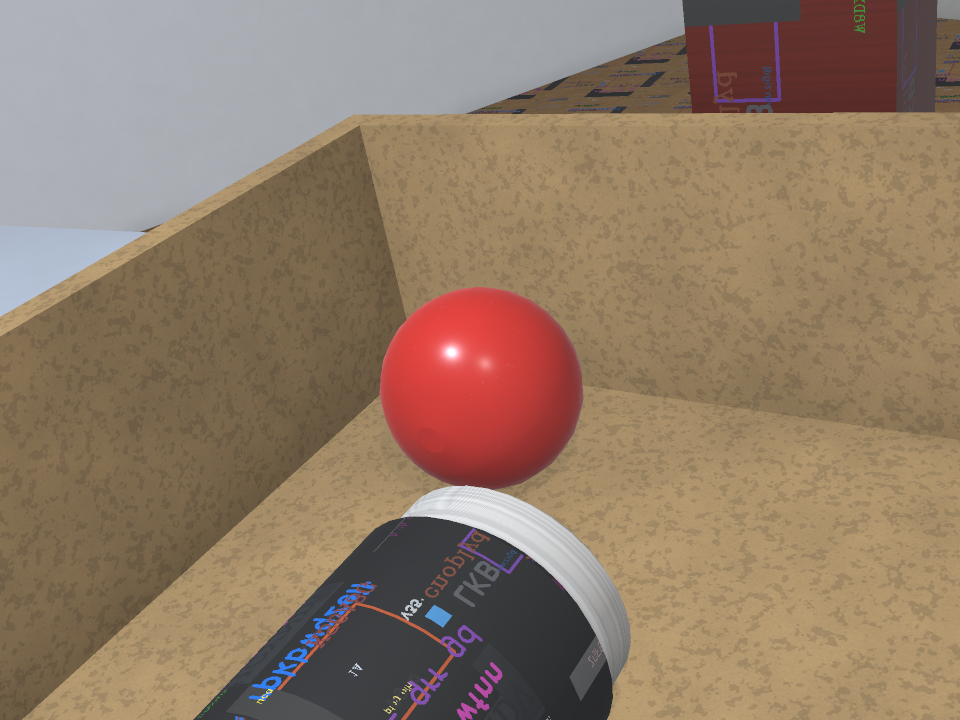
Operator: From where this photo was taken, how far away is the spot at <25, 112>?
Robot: 2.69 metres.
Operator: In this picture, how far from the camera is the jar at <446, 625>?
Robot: 0.24 metres.
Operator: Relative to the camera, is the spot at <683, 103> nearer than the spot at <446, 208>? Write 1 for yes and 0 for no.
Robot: 0
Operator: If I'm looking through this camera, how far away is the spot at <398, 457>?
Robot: 0.45 metres.
